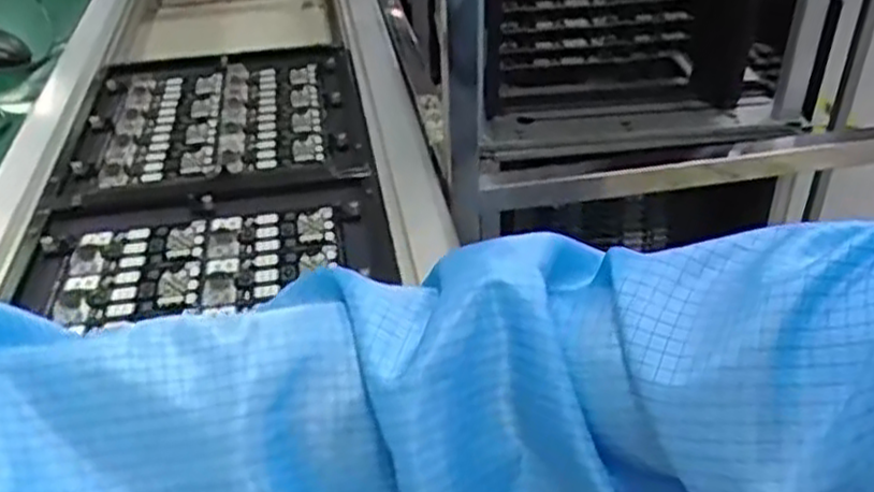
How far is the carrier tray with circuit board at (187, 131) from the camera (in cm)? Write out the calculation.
Edge pixels: (51, 175), (368, 135)
Physical span ≈ 31.3 cm
Apparent span = √((368 − 51)² + (175 − 135)²) = 320 px
Focal length ≈ 800 px
Distance from the camera = focal length × physical span ÷ apparent span = 800 × 31.3 ÷ 320 = 78.2 cm
